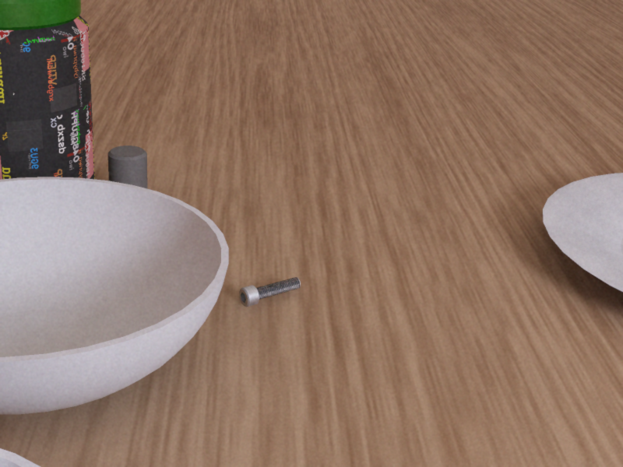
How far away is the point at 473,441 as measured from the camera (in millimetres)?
340

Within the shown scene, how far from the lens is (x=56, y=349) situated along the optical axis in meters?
0.37

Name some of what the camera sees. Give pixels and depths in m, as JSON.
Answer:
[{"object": "bolt", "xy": [266, 291], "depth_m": 0.423}]

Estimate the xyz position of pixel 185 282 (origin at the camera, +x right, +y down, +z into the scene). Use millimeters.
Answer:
(-55, 22, 390)

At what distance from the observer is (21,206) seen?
0.42m

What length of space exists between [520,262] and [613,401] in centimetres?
12.5

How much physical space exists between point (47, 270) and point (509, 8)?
2.921ft

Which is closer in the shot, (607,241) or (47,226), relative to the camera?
(47,226)

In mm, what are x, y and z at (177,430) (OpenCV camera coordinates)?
(-51, 74, 334)

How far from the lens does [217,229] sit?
0.38m

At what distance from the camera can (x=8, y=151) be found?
17.40 inches

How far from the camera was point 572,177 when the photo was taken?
607 mm

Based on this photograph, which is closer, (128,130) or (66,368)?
(66,368)

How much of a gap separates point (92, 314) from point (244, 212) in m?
0.14

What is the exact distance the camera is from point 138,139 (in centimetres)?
61.8

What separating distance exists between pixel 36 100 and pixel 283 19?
0.61m

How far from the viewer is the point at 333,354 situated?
389 millimetres

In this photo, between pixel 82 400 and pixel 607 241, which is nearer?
pixel 82 400
